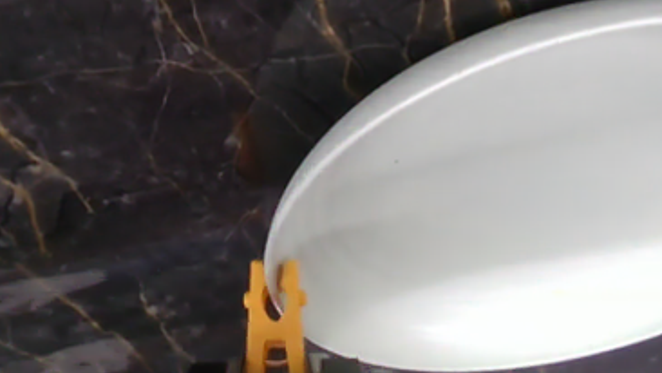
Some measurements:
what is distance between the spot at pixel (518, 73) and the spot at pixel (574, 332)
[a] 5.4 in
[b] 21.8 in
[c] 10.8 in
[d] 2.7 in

a

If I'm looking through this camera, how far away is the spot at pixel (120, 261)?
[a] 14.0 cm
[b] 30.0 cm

b

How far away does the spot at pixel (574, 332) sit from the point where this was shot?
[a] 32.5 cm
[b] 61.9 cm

a

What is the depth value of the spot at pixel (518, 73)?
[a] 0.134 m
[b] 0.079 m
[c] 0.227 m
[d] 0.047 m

c

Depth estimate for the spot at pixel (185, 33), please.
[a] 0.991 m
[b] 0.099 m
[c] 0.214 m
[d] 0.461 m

c

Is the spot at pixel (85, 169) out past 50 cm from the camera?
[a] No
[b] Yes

a

